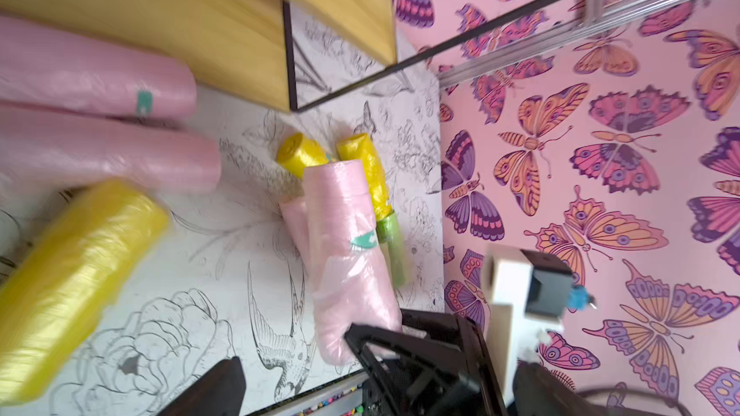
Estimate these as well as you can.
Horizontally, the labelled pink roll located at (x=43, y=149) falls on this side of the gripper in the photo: left
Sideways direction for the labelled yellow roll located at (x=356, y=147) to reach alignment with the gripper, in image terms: right.
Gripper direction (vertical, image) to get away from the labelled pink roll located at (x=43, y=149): down.
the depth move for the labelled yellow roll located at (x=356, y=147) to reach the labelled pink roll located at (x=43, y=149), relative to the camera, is closer
